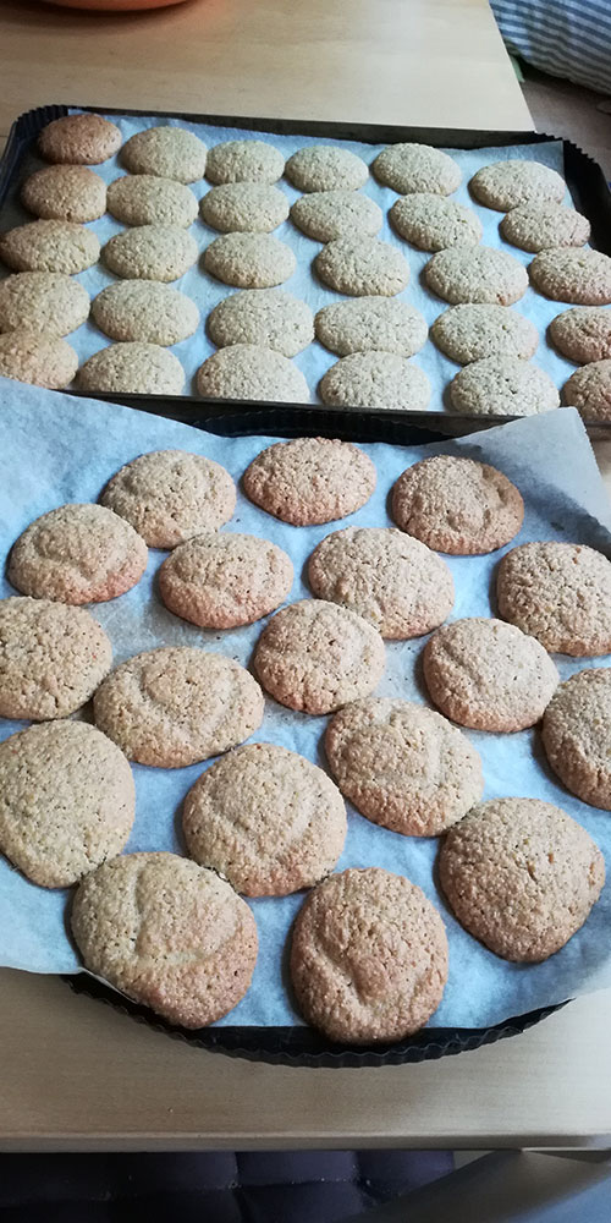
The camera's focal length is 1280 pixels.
distance camera to the spot at (278, 520) ... 59.1 centimetres
distance camera to the almond cookie at (166, 934) ... 43.7 centimetres
distance camera to the spot at (169, 787) ... 49.3 centimetres
